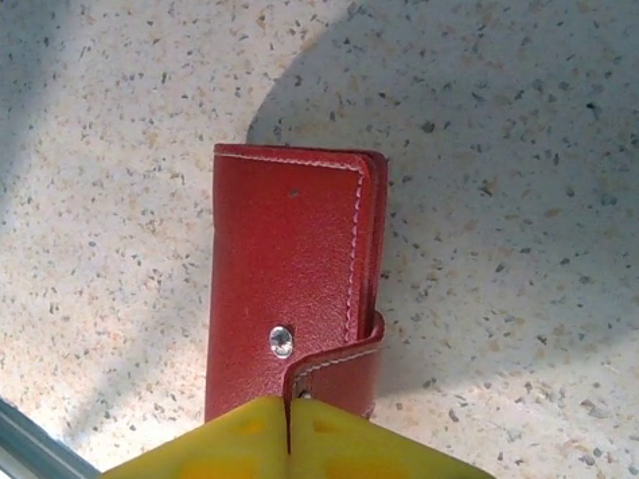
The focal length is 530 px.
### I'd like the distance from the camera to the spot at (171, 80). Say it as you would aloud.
Twenty centimetres

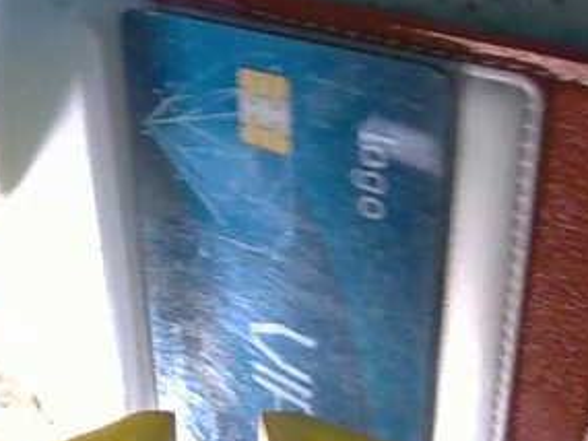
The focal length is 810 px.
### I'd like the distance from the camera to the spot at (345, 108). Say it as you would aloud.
Ten centimetres

